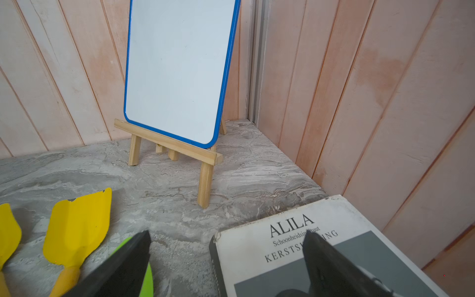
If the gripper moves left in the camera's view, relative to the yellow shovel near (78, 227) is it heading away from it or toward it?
toward it
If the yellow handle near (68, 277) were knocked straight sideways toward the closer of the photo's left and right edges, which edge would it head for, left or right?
left
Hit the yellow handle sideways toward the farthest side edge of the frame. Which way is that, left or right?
right
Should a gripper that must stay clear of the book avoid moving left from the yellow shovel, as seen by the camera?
no
